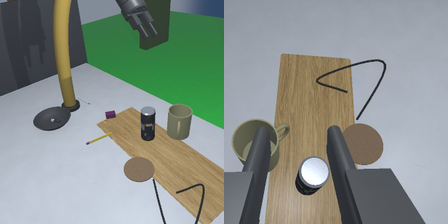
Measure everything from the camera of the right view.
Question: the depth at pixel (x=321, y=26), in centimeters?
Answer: Somewhere near 70.1 cm.

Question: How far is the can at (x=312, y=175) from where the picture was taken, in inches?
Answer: I'd estimate 14.3 in.

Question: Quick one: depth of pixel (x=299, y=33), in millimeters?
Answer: Its depth is about 672 mm.

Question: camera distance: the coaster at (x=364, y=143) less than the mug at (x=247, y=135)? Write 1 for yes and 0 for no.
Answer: 0

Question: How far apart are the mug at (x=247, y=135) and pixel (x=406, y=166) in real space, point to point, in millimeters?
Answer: I get 372 mm.

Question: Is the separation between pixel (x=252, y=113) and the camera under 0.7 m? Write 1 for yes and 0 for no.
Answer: 1

